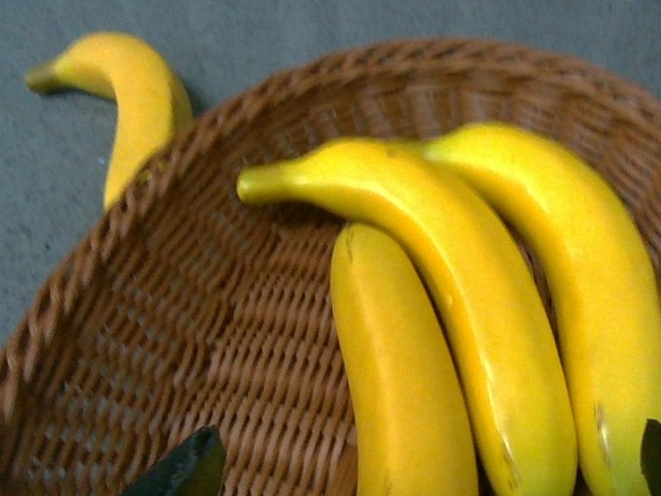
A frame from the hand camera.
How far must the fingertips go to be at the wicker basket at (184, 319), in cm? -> 15.5
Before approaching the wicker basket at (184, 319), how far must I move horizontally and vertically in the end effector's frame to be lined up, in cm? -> left by 9.0, down by 4.3
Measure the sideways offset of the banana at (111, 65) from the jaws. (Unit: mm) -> left by 162
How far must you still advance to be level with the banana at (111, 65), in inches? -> 10.3
